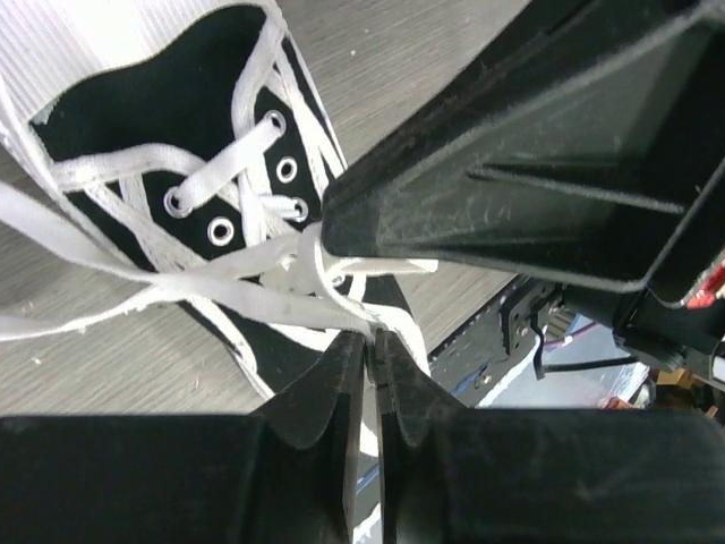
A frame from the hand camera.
Input: the spot at pixel column 30, row 136 or the spot at pixel column 407, row 177 nearer to camera
(A) the spot at pixel column 30, row 136
(B) the spot at pixel column 407, row 177
Output: B
Input: camera to the spot at pixel column 177, row 79 distance pls
(A) 37.3 cm
(B) 22.9 cm
(C) 14.0 cm
(D) 8.6 cm
Output: C
Input: Measured from the camera, is the spot at pixel column 258, row 168 farther than the spot at pixel column 383, row 339?
(A) No
(B) Yes
Output: B
Input: Depth to the spot at pixel column 237, row 33, please.
(A) 14.7 cm
(B) 27.3 cm
(C) 7.9 cm
(D) 4.2 cm
Output: A
Input: How far away from the viewer does the spot at pixel column 104, row 112 sit?
(A) 3.5 cm
(B) 6.8 cm
(C) 13.1 cm
(D) 1.8 cm
Output: C
Input: Straight-line distance, the spot at pixel column 30, row 136 to the spot at pixel column 237, row 33?
(A) 24.5 cm
(B) 12.5 cm
(C) 6.3 cm
Output: C
Input: Please compute the straight-line distance between the spot at pixel column 104, row 112 and the spot at pixel column 258, row 168.
(A) 9.9 cm
(B) 4.6 cm
Output: B
